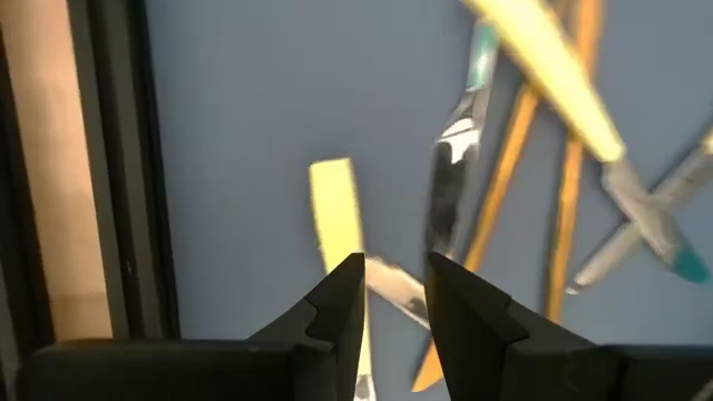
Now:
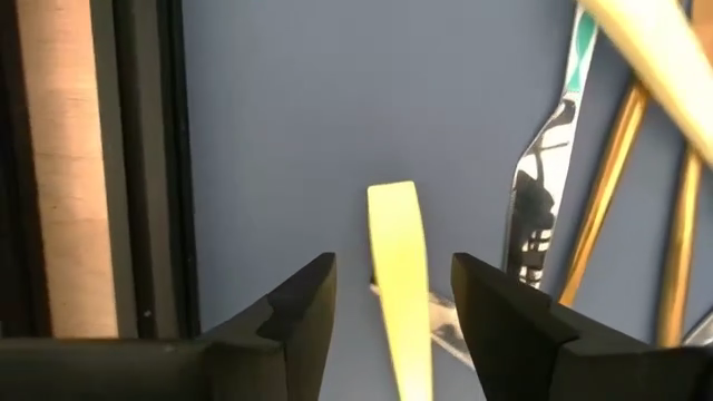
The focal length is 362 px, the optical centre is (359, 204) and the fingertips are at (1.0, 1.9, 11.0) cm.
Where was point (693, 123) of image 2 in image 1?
[576, 120]
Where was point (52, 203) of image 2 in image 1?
[42, 183]
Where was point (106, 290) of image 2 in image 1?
[95, 259]
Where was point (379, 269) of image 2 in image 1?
[322, 233]
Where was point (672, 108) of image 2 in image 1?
[557, 106]
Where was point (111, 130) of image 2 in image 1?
[92, 120]
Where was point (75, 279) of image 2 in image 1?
[64, 244]
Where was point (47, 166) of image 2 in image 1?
[36, 153]
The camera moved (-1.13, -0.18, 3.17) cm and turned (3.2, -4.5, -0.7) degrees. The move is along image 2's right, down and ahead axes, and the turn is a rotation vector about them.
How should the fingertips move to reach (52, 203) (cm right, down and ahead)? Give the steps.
In image 1: (42, 183)
Lens distortion: small
Without the rotation = (42, 183) rotated by (-3.2, 4.5, 0.7) degrees = (90, 200)
Disparity in x = 90 − 52 = 38 px
Pixels from centre = 90 − 359 = -269 px
Depth = (focal length × move right − pixels from centre × move ahead) ÷ disparity = (362 × (-1.13) − (-269) × 3.17) ÷ 38 = (-409.06 − (-852.73)) ÷ 38 = 443.67 ÷ 38 = 11.7 cm
Right of the camera ≈ -10.1 cm
Down from the camera ≈ 0.0 cm
Offset = (right, down, depth) − fingertips = (-10.1, 0.0, 11.7) − (1.0, 1.9, 11.0) = (-11.1, -1.9, 0.7) cm
Between the fingers? no
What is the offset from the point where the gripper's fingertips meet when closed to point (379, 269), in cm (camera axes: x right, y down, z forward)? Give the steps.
In image 1: (322, 233)
Lens distortion: small
Without the rotation = (322, 233) rotated by (-3.2, 4.5, 0.7) degrees = (350, 253)
Disparity in x = 350 − 379 = -29 px
Pixels from centre = 350 − 359 = -9 px
Depth = (focal length × move right − pixels from centre × move ahead) ÷ disparity = (362 × (-1.13) − (-9) × 3.17) ÷ (-29) = (-409.06 − (-28.53)) ÷ (-29) = -380.53 ÷ (-29) = 13.1 cm
Right of the camera = (x − centre x) × depth ÷ focal length = (379 − 359) × 13.1 ÷ 362 = 0.7 cm
Down from the camera = (y − centre y) × depth ÷ focal length = (269 − 204) × 13.1 ÷ 362 = 2.4 cm
Offset = (right, down, depth) − fingertips = (0.7, 2.4, 13.1) − (1.0, 1.9, 11.0) = (-0.3, 0.5, 2.1) cm
Between the fingers? no
